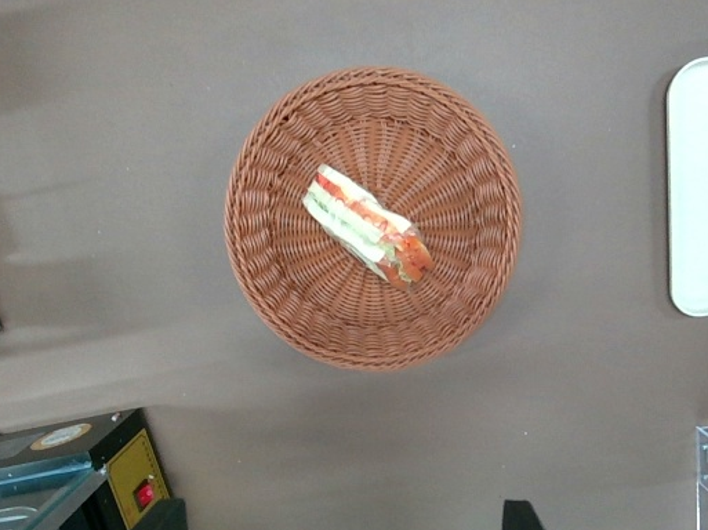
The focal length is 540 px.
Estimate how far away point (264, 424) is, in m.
0.639
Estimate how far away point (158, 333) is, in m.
0.610
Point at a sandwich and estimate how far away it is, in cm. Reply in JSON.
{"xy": [367, 225], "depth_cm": 46.9}
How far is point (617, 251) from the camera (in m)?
0.583
